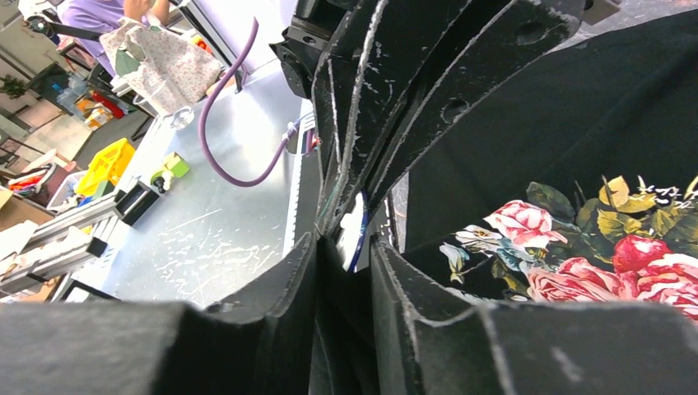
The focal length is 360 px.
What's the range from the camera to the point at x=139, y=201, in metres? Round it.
0.61 metres
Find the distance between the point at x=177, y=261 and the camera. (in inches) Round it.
19 inches
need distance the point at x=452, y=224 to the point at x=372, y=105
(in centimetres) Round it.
23 centimetres
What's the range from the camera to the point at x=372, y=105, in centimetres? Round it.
12 centimetres
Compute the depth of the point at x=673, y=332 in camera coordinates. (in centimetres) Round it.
3 centimetres
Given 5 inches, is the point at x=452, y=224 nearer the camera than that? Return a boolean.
false
